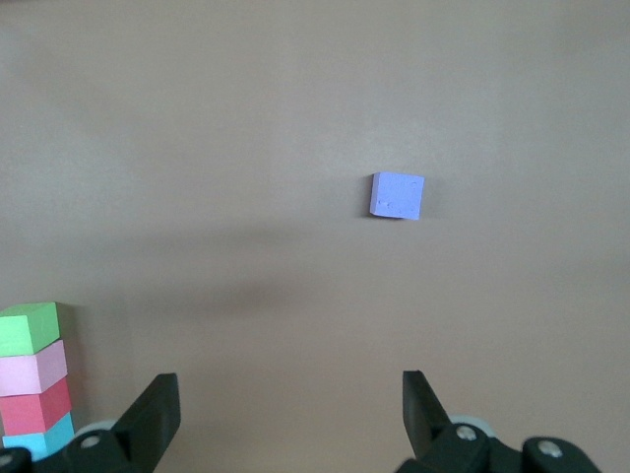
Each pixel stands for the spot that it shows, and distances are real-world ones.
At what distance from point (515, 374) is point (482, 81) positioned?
1.506 ft

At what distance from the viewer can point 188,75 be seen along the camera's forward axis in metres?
0.552

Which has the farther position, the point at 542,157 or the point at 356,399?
the point at 356,399

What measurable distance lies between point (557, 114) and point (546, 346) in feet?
1.173

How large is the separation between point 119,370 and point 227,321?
19.7 cm

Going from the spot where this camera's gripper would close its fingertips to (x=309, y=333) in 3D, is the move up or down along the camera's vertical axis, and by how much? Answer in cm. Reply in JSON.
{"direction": "down", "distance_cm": 9.1}

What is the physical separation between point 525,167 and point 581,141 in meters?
0.090

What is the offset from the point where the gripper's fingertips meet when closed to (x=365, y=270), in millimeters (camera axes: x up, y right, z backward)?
(10, 85, -424)

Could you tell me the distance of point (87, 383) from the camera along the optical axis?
0.615m

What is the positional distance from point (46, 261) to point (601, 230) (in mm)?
859

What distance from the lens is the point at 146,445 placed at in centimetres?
12.2

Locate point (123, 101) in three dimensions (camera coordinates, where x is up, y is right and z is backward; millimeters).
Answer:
(202, -286, -557)

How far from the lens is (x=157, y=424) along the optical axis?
13.1cm

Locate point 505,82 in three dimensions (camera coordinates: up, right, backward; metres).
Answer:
(0.227, 0.274, -0.551)

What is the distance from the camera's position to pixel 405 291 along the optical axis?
59.2 cm

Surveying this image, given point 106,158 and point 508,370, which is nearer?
point 106,158

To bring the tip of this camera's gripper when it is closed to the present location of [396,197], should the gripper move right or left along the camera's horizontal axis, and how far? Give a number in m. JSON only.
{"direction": "right", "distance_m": 0.116}

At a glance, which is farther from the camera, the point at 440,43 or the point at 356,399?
the point at 356,399

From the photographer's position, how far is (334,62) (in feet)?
1.800

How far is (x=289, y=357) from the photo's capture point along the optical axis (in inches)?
23.90

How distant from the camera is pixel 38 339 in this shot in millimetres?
540

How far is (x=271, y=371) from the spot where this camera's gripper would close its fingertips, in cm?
47.7

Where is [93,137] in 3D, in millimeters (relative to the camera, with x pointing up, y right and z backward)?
(150, -335, -564)

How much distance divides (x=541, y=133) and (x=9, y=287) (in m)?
0.851

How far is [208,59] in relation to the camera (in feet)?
1.801
